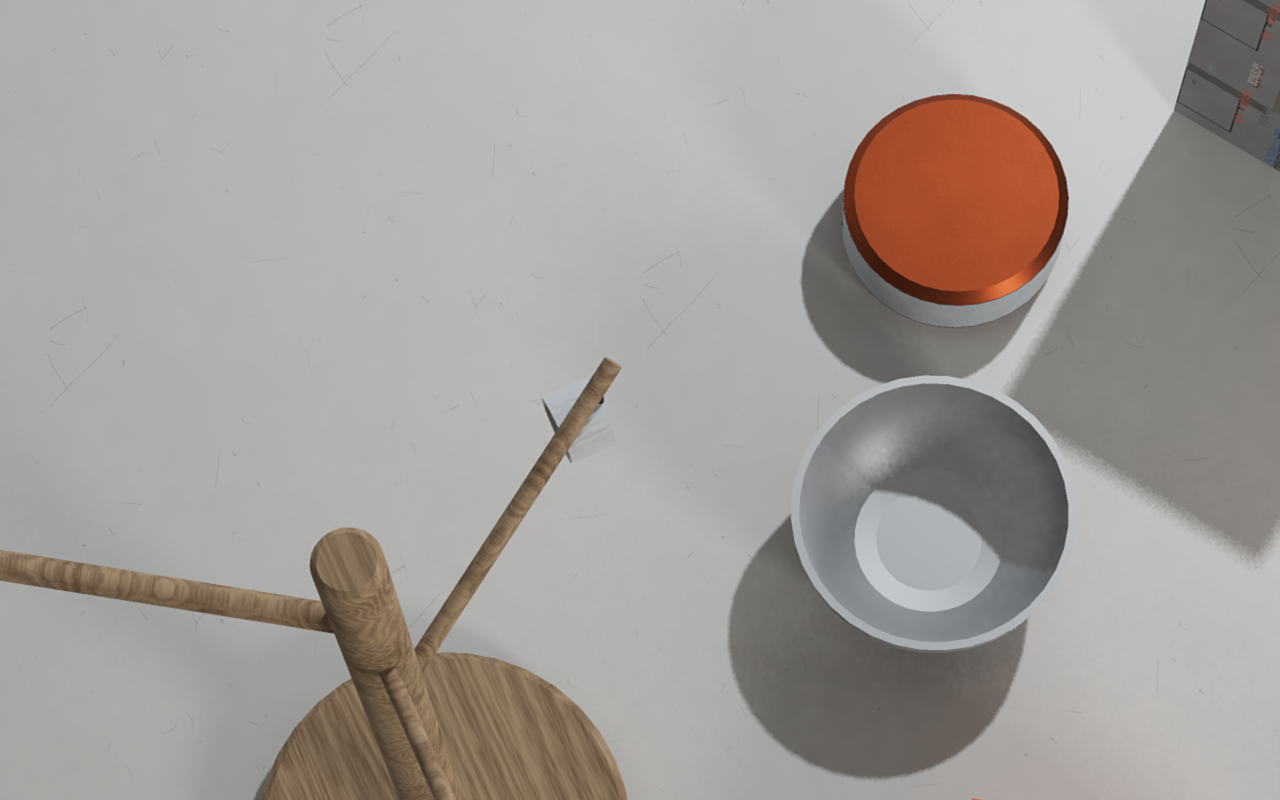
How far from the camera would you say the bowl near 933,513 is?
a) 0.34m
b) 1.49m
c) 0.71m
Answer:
b
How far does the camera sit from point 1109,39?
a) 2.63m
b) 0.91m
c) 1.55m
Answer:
c
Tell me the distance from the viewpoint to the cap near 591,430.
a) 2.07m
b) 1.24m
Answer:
b
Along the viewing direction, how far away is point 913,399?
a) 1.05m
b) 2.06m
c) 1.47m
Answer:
c
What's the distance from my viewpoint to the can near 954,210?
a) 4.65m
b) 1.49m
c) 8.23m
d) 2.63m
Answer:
b
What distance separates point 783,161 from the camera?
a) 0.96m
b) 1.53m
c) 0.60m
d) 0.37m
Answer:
b
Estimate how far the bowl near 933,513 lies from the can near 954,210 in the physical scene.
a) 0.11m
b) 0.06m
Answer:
a
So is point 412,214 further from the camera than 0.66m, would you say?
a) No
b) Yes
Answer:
b
